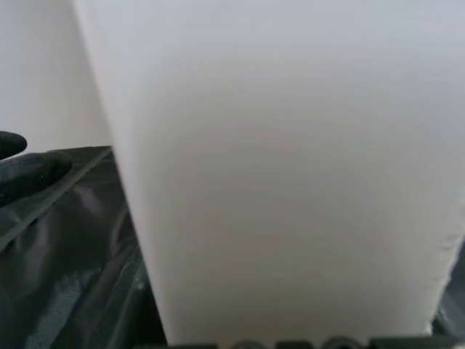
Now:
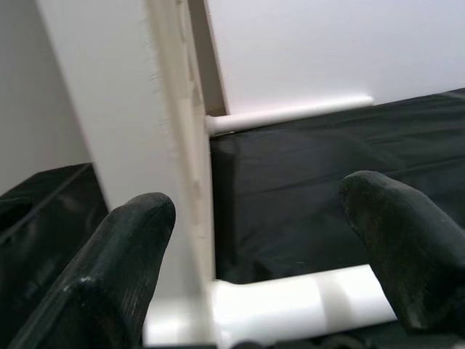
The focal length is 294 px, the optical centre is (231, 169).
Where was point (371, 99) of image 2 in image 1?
out of view
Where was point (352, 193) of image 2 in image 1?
on the gripper
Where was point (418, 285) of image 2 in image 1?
on the gripper
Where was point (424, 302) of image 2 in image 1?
on the gripper
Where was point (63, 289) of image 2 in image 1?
on the gripper
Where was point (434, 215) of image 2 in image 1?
on the gripper
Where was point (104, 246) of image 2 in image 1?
on the gripper
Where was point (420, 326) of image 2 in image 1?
on the gripper
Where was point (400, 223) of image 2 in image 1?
on the gripper
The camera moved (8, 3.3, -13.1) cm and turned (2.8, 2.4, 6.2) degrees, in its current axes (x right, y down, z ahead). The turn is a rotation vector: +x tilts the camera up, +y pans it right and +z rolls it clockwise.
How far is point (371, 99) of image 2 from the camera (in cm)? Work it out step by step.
Match in image 1: out of view, so can't triangulate
Estimated depth ≈ 69.5 cm
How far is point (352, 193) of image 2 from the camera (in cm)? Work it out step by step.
Match in image 1: it moves with the camera, so can't triangulate
Estimated depth ≈ 9.5 cm
